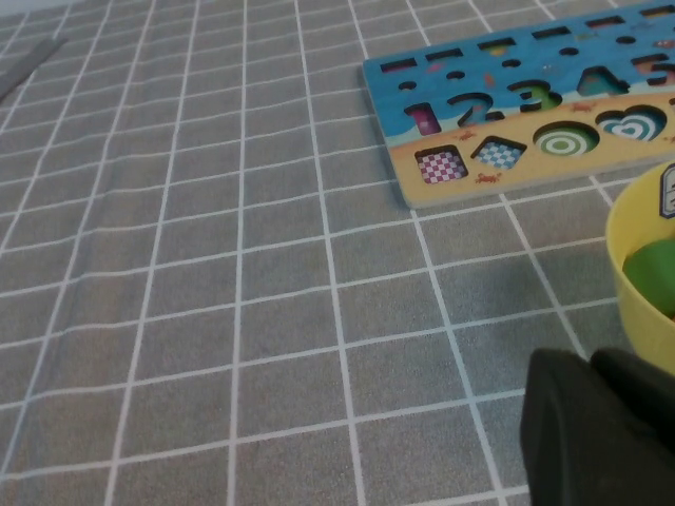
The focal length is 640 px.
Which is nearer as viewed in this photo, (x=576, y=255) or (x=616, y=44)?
(x=576, y=255)

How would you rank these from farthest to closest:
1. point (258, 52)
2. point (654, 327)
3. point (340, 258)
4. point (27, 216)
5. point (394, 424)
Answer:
point (258, 52) → point (27, 216) → point (340, 258) → point (394, 424) → point (654, 327)

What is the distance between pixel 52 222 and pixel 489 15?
315mm

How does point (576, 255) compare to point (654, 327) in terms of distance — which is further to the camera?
point (576, 255)

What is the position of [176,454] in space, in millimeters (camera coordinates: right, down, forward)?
(-58, 74, 244)

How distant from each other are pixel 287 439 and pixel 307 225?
0.119 meters

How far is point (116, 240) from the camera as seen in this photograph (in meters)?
0.340

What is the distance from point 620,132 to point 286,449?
23.3cm

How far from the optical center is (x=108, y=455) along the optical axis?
0.815 ft

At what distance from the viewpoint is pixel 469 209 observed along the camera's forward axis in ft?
1.023

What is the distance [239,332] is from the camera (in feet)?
0.923

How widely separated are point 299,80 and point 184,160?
0.327ft

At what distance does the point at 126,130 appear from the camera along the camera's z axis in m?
0.421

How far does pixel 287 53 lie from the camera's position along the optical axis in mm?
456

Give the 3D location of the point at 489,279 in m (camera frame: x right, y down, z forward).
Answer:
(0.069, 0.008, 0.278)

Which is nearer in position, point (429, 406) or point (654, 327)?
point (654, 327)

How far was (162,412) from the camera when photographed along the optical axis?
258 millimetres

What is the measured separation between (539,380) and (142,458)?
0.183 metres

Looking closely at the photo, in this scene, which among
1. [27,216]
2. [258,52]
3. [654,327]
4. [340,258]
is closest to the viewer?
[654,327]

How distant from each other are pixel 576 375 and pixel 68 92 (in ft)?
1.506

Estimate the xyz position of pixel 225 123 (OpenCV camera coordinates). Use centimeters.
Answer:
(-6.7, -8.7, 40.5)

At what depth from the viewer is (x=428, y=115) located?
1.201ft

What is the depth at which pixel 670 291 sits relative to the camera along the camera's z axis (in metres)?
0.231
